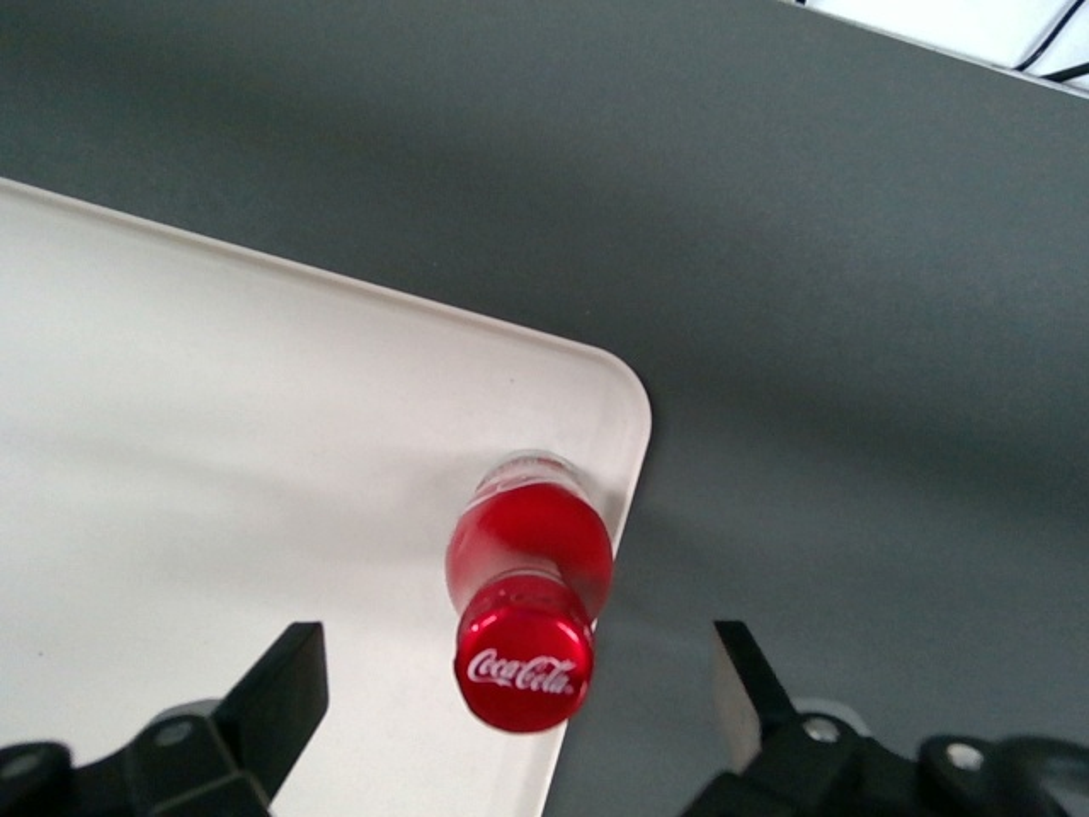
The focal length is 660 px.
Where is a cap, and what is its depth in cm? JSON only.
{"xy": [523, 662], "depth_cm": 14.0}
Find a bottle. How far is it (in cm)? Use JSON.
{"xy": [531, 548], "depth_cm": 18.6}
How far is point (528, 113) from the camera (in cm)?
30.2
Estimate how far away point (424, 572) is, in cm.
30.5
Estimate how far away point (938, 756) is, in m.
0.089
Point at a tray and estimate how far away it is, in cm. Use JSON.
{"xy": [247, 438], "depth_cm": 29.8}
